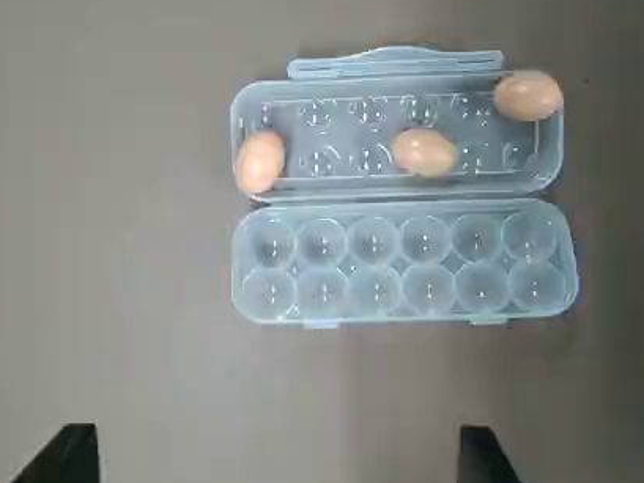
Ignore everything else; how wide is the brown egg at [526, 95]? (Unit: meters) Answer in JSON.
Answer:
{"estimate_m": 0.056}
